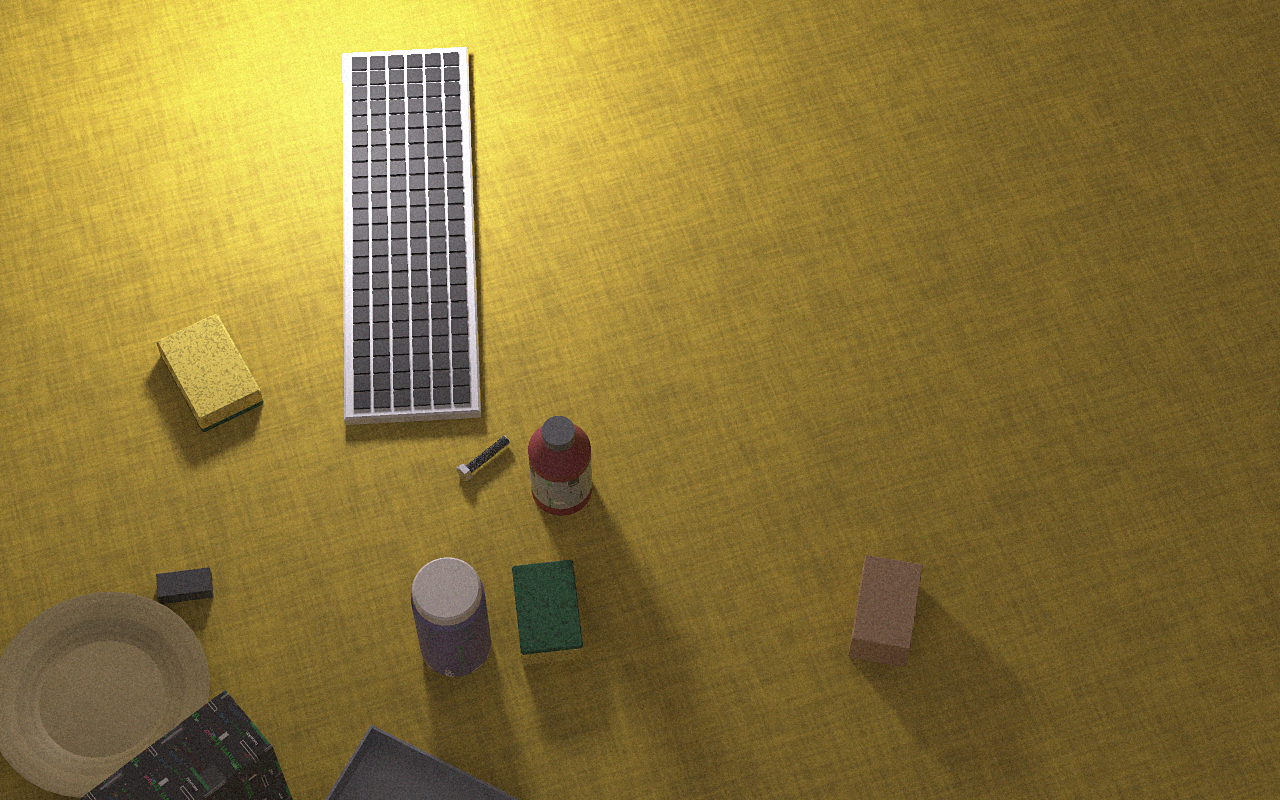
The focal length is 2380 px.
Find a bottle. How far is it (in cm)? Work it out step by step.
Location: (560, 467)
Opposite edges: (529, 467), (591, 464)
Size in pixels = √((591 − 529)² + (467 − 464)²) = 62 px
Actual size ≈ 5.7 cm
Distance from the camera = focal length × actual size / size in pixels = 2380 × 5.7 / 62 = 218.8 cm
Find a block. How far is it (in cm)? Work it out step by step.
Location: (184, 585)
Opposite edges: (157, 589), (212, 582)
Size in pixels = √((212 − 157)² + (589 − 582)²) = 55 px
Actual size ≈ 5.1 cm
Distance from the camera = focal length × actual size / size in pixels = 2380 × 5.1 / 55 = 220.7 cm
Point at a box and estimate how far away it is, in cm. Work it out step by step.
Location: (885, 611)
Opposite edges: (877, 661), (894, 560)
Size in pixels = √((894 − 877)² + (661 − 560)²) = 102 px
Actual size ≈ 9.2 cm
Distance from the camera = focal length × actual size / size in pixels = 2380 × 9.2 / 102 = 214.7 cm
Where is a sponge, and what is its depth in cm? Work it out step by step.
Location: (210, 372)
Opposite edges: (179, 389), (240, 356)
Size in pixels = √((240 − 179)² + (389 − 356)²) = 69 px
Actual size ≈ 6.6 cm
Distance from the camera = focal length × actual size / size in pixels = 2380 × 6.6 / 69 = 227.7 cm
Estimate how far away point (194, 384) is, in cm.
226.9
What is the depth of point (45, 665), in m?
2.15
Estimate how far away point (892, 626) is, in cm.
213.0
